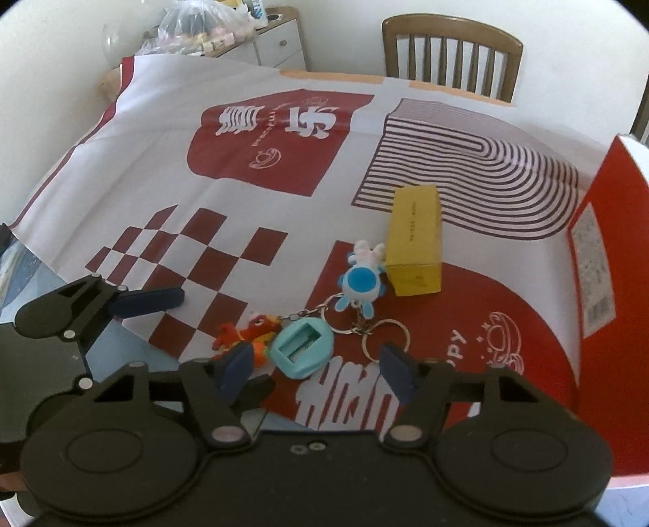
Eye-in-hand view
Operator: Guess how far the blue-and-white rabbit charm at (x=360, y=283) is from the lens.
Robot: 186mm
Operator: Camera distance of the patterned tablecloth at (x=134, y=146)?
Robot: 387mm
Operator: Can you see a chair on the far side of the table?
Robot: Yes, a wooden chair stands behind the table.
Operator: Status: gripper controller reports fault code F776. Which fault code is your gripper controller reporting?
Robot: The gripper controller is reporting fault code F776.
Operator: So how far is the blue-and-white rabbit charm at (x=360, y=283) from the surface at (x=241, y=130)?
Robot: 267mm
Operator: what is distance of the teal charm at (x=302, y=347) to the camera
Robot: 173mm
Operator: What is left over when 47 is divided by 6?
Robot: A remainder of 5
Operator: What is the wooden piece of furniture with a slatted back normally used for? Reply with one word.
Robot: Sitting
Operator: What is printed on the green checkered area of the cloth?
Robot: The checks are dark red and white, not green.
